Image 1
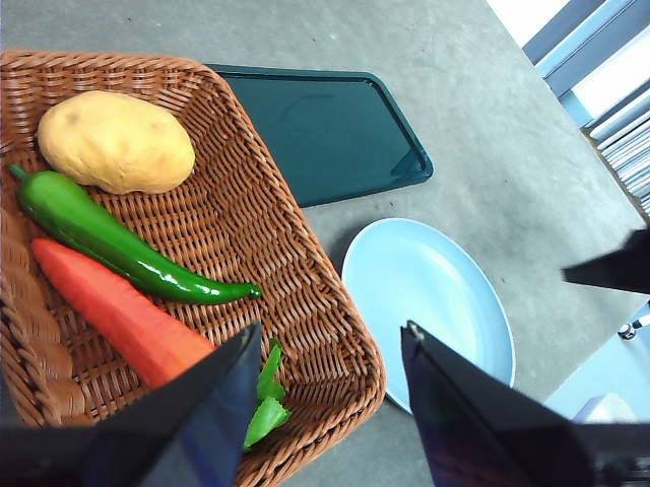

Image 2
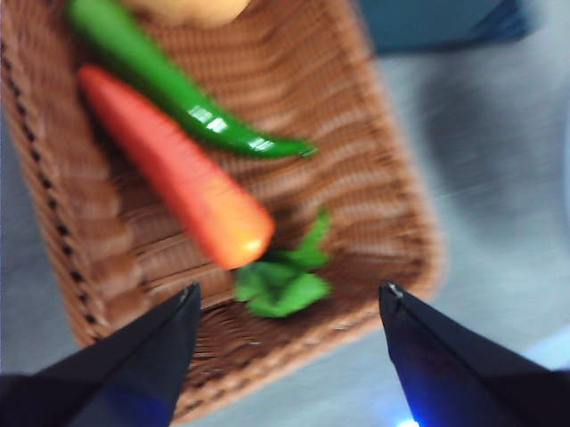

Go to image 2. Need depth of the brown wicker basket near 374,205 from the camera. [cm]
25.8 cm
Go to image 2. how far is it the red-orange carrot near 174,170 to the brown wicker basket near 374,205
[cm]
12.4 cm
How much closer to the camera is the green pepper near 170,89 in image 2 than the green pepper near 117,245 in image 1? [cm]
5.2 cm
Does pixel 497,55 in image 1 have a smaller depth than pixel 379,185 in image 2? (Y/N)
N
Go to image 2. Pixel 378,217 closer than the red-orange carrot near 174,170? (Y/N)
N
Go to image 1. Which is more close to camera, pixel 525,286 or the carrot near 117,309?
the carrot near 117,309
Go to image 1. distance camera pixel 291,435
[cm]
26.2 cm
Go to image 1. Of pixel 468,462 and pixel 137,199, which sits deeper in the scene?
pixel 137,199
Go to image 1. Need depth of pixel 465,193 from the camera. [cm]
58.9 cm
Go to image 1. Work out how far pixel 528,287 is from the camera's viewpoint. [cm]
56.3 cm
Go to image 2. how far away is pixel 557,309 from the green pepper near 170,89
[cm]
36.3 cm
